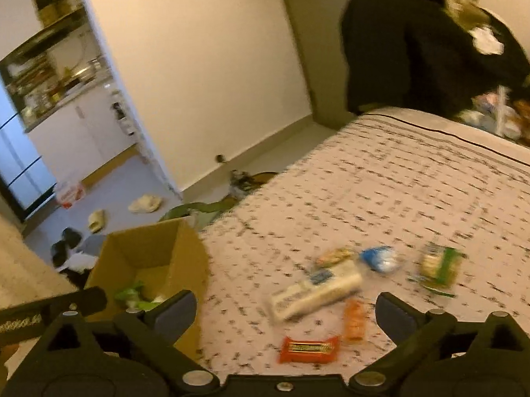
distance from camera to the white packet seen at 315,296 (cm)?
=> 32.4 centimetres.
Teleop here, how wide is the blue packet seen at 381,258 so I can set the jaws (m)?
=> 0.044 metres.
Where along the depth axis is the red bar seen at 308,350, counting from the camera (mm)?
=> 291 millimetres.
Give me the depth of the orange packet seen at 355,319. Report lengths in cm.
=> 29.4 centimetres.
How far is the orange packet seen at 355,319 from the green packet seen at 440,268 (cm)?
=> 11.5 centimetres.
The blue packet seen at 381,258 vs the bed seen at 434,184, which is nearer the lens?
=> The blue packet.
